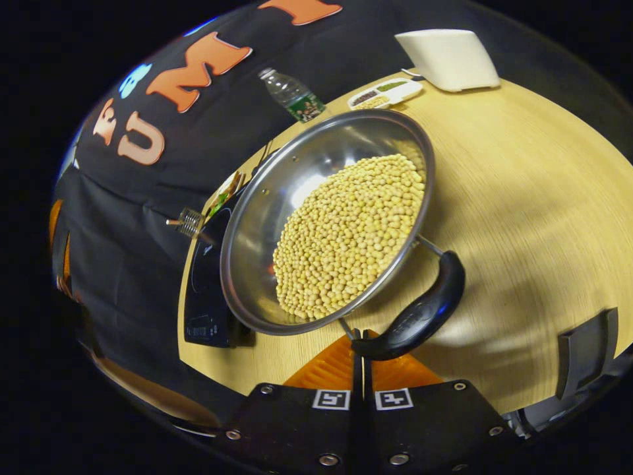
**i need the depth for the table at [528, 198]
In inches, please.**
4.3 inches

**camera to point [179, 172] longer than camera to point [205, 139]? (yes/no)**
yes

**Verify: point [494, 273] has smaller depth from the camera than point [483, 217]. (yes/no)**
yes

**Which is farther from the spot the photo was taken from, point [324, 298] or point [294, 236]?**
point [294, 236]

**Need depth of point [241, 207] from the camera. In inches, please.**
11.4 inches

